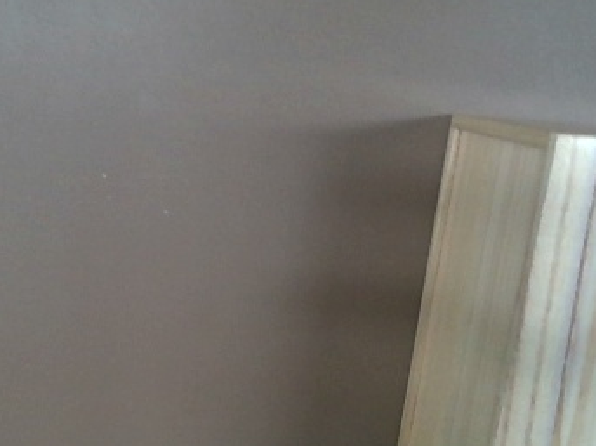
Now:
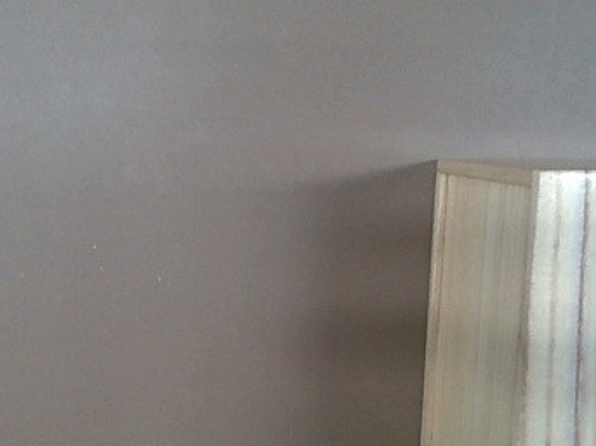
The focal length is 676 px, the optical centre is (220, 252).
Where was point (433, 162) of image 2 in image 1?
[448, 116]
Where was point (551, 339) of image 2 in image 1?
[549, 299]
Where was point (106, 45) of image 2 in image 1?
out of view
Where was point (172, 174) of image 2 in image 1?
[186, 108]
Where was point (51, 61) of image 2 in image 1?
out of view
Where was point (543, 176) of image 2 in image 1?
[559, 138]
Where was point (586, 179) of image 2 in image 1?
out of view
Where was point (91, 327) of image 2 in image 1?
[94, 255]
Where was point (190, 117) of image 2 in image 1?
[208, 51]
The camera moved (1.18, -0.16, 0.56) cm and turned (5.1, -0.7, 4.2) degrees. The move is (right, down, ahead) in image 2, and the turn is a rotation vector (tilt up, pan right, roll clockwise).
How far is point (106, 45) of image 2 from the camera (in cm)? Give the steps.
Same point in image 1: out of view, so can't triangulate
Depth ~ 59.2 cm
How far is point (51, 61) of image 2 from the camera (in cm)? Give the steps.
Same point in image 1: out of view, so can't triangulate
Depth ~ 59.6 cm
